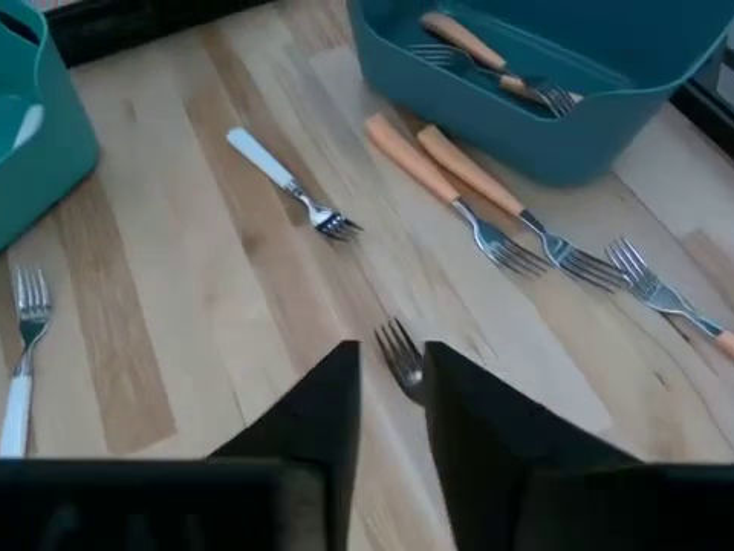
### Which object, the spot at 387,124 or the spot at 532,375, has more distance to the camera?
spot at 387,124

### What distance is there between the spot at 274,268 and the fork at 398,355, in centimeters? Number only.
11.6

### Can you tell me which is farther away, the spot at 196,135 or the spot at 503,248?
spot at 196,135

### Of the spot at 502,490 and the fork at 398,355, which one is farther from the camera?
fork at 398,355

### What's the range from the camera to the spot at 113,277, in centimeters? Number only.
37.4

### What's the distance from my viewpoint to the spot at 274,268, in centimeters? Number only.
37.8

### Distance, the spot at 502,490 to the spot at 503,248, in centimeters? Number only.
33.2

